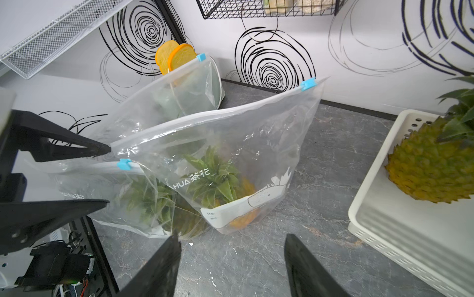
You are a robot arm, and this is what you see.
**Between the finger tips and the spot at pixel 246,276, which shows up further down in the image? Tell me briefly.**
In the image, the spot at pixel 246,276 appears further down.

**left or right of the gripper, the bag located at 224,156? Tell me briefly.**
left

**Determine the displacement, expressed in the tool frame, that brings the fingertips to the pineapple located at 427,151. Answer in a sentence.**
The gripper should go 294 millimeters to the right, 28 millimeters down and 162 millimeters forward.

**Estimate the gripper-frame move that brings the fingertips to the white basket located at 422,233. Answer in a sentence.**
It's 332 millimeters to the right, 167 millimeters down and 137 millimeters forward in the gripper's frame.

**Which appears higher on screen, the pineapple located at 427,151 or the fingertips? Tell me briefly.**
The pineapple located at 427,151 is higher in the picture.

